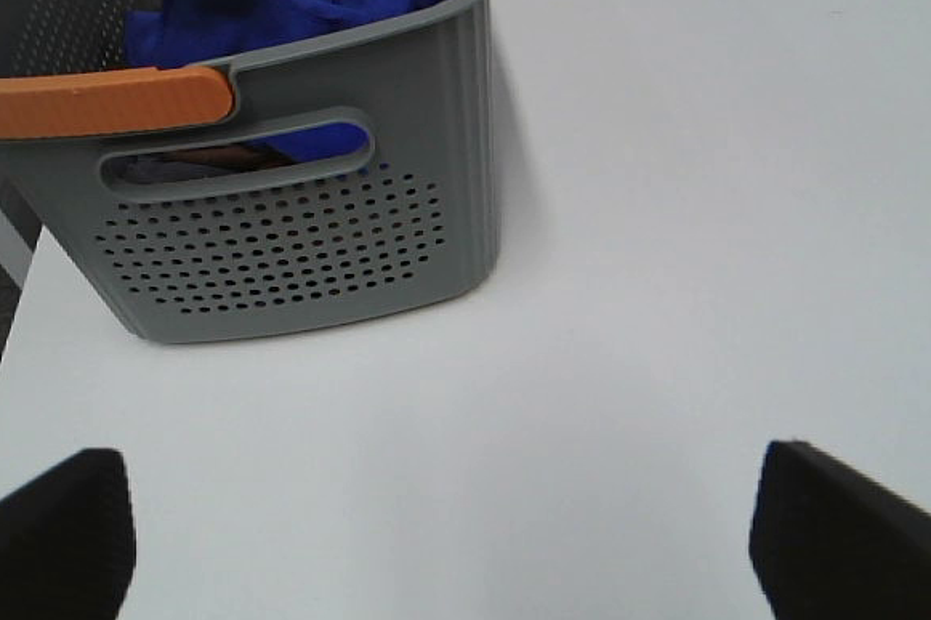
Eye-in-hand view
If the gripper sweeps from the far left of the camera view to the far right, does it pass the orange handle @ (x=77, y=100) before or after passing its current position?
Before

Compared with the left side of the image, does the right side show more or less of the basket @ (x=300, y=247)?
Less

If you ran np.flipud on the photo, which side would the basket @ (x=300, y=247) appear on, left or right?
Left

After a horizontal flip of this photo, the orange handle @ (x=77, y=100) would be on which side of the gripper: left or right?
Right

